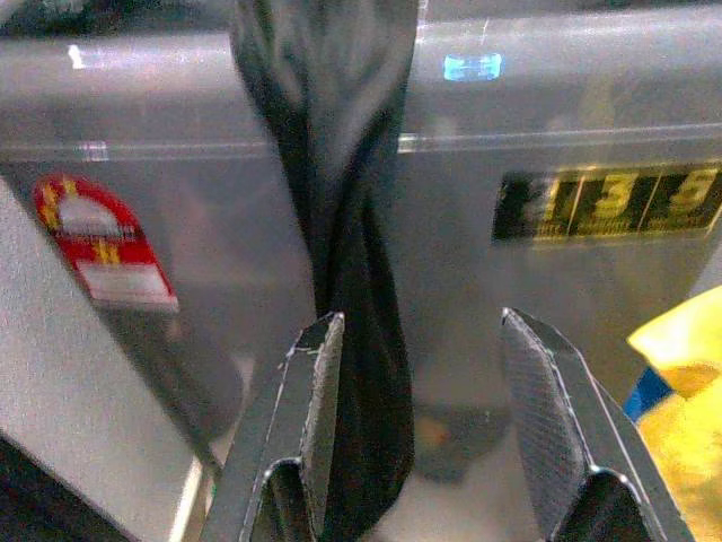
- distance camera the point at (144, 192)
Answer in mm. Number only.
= 297
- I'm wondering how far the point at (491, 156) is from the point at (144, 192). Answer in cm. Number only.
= 21.9
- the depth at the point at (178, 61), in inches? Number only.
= 10.2
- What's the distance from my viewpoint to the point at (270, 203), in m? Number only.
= 0.292
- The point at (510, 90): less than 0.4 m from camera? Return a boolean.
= True
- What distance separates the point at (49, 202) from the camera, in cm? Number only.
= 31.3
